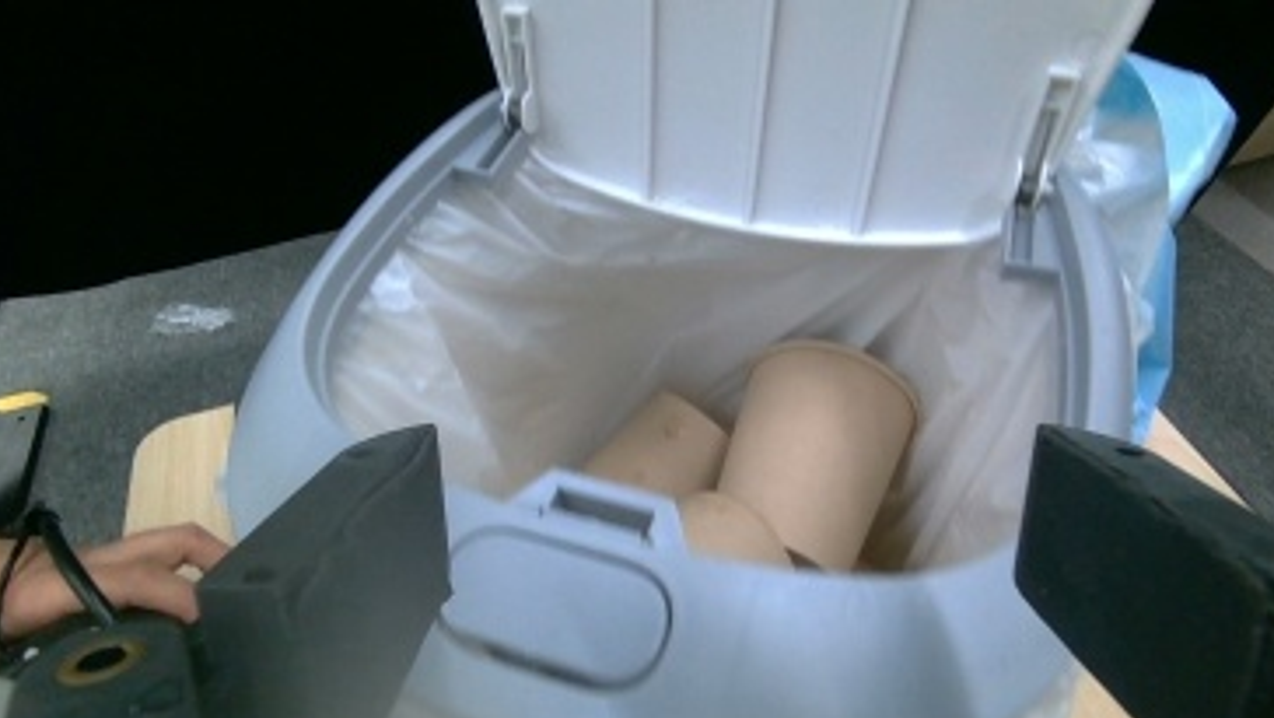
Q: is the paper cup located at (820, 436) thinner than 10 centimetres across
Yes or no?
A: Yes
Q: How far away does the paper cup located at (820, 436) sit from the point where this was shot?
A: The paper cup located at (820, 436) sits about 277 millimetres away.
